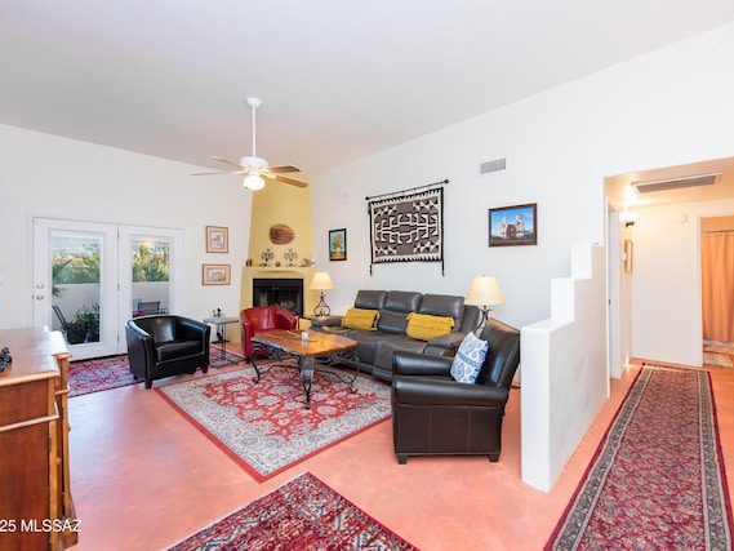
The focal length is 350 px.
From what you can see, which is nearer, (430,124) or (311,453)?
(311,453)

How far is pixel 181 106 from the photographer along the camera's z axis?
4033 millimetres

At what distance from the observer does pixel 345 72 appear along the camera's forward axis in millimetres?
3359

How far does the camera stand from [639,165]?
3.08m

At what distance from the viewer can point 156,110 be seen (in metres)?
4.13

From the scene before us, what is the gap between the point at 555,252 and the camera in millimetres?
3674

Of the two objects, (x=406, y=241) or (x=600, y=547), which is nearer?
(x=600, y=547)

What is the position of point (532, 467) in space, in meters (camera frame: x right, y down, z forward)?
(1.00, 1.16, 2.03)

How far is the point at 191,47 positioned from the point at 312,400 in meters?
3.34

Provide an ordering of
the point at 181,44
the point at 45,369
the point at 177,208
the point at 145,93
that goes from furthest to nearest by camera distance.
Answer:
the point at 177,208
the point at 145,93
the point at 181,44
the point at 45,369

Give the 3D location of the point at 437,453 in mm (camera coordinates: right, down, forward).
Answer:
(483, 1202, 2310)

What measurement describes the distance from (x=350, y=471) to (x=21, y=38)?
4.21 metres

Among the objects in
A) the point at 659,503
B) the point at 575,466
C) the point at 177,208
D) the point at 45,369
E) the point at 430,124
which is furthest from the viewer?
the point at 177,208

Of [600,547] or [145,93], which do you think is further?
[145,93]

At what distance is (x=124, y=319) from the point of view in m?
5.53

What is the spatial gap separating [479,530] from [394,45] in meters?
3.49

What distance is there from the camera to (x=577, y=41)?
9.41 ft

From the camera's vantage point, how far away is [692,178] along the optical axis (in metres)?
3.30

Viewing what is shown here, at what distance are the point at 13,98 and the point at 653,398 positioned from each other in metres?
7.46

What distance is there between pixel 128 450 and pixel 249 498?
1.21 m

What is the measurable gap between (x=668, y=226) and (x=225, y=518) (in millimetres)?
6069

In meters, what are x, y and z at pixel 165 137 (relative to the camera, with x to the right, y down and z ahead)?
(-2.78, -1.91, 4.92)

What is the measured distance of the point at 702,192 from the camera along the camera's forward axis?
3926mm
